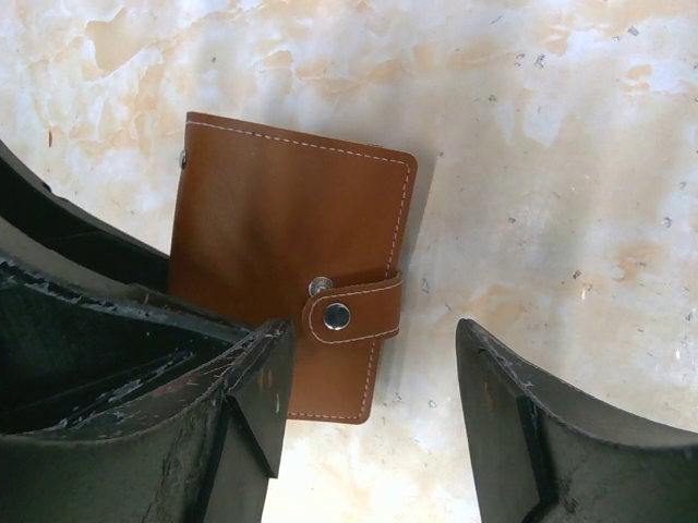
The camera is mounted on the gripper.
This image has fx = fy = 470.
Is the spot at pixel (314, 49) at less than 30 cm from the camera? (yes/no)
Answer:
Yes.
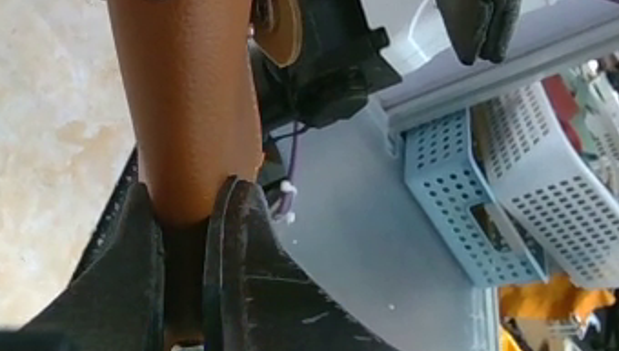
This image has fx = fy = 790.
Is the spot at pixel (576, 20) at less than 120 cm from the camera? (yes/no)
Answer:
Yes.
